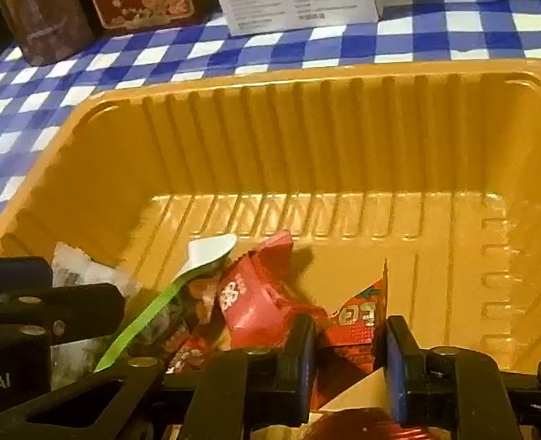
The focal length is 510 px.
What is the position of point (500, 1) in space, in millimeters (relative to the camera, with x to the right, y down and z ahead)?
(188, -185, 379)

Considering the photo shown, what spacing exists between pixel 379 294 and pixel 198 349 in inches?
4.20

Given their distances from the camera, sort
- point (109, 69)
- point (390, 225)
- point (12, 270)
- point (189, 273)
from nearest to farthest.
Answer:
point (12, 270) → point (189, 273) → point (390, 225) → point (109, 69)

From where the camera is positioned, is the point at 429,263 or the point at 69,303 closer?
the point at 69,303

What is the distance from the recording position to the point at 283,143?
275mm

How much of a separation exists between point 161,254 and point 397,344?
202 millimetres

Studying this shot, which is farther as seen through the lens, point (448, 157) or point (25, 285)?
point (448, 157)

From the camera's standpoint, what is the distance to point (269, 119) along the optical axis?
0.27 m

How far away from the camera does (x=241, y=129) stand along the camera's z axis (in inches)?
10.91

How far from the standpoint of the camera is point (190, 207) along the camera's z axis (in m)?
0.31

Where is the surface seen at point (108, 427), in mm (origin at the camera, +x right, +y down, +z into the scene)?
(-24, 30, 69)

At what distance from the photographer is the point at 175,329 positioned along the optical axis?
226 millimetres

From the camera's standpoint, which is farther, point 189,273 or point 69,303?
point 189,273

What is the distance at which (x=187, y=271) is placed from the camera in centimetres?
23.4

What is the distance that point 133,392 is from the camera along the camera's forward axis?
0.265 ft

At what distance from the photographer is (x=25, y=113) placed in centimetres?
44.5

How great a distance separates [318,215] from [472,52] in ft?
0.59

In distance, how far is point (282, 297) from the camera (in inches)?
8.51

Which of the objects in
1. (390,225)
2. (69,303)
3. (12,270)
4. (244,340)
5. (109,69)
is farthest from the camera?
(109,69)

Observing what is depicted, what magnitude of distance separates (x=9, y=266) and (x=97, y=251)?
0.10 meters

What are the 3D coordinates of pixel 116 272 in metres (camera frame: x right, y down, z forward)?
(-0.080, 0.027, 0.261)

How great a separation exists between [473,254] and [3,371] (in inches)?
8.00

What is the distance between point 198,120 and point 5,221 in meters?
0.12
